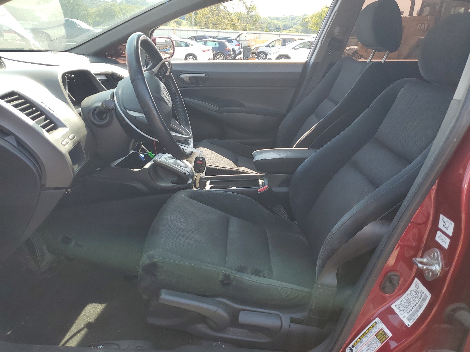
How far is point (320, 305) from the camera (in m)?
0.87
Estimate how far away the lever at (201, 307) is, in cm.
89.1
